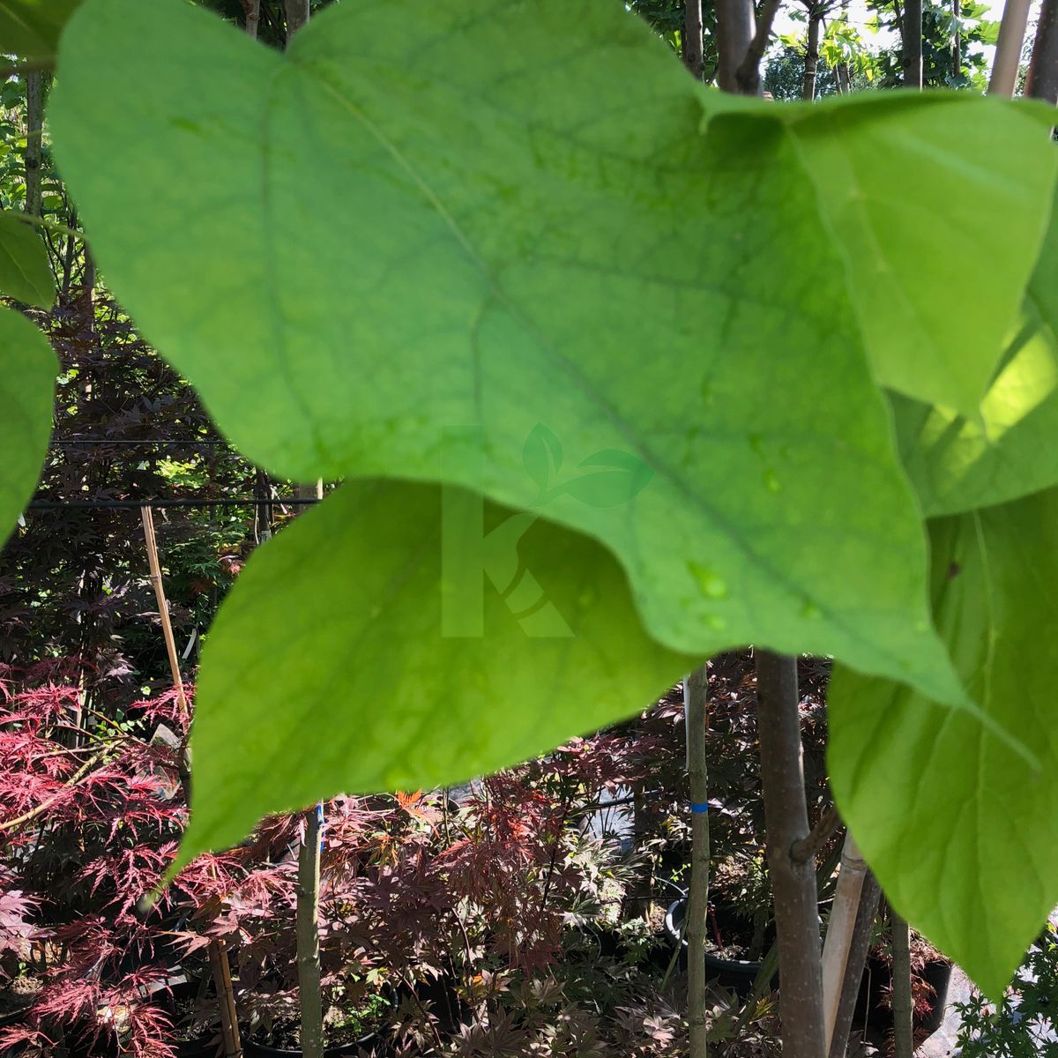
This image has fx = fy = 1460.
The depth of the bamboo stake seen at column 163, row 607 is 4.49 m.
